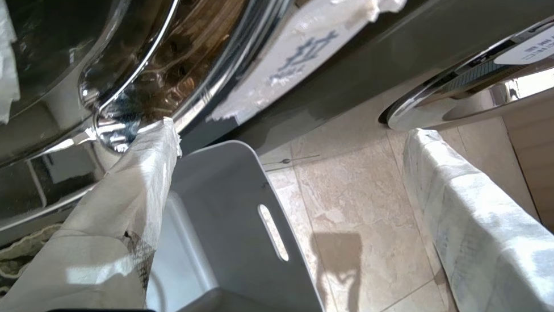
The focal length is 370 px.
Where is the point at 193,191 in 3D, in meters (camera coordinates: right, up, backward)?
(-0.134, -0.058, -0.593)

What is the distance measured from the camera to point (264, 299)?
533 millimetres

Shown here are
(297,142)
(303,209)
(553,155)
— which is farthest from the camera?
(553,155)

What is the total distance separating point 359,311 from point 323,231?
0.191 meters

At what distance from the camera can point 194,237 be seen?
0.647m

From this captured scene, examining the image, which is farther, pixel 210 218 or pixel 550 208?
pixel 550 208

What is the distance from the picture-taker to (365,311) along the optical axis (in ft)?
2.685

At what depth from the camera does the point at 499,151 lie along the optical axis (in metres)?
1.267

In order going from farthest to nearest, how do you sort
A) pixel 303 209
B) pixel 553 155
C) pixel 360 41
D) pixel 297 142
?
pixel 553 155 → pixel 303 209 → pixel 297 142 → pixel 360 41

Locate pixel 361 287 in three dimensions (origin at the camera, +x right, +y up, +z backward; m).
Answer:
(0.189, -0.293, -0.830)

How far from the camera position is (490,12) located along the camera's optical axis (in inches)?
9.75

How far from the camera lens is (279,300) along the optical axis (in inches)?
19.64

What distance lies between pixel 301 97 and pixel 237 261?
12.09 inches

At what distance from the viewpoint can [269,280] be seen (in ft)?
1.652

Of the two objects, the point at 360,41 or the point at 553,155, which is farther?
the point at 553,155

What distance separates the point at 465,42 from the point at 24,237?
0.451m

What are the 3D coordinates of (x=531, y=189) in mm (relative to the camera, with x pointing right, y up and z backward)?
(857, -113, -1274)

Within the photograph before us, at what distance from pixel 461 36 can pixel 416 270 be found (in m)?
0.787

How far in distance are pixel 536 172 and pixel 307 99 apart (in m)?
1.218

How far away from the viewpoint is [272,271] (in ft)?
1.624

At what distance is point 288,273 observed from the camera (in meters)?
0.465

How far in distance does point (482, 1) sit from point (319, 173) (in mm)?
620

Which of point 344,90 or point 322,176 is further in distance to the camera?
point 322,176
